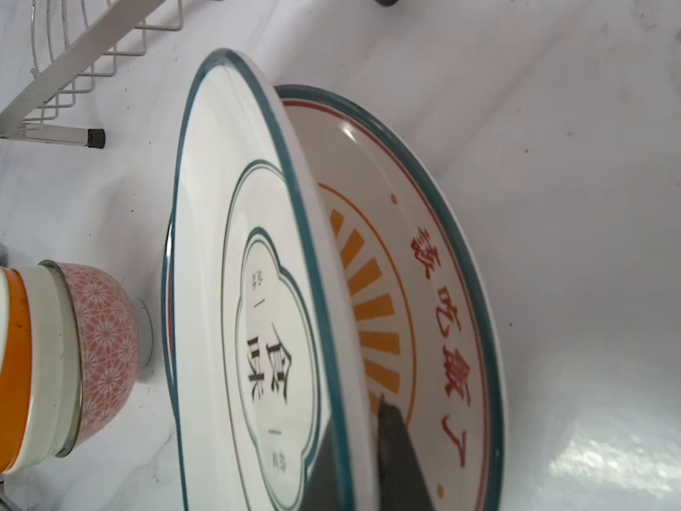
As for pixel 362,435 and pixel 626,44, the farther away is pixel 626,44.
Measured from the camera, pixel 79,385 is 272 mm away.
The camera's distance to pixel 452,386 comes out to 142 mm.
The depth of pixel 378,216 is 157 mm.
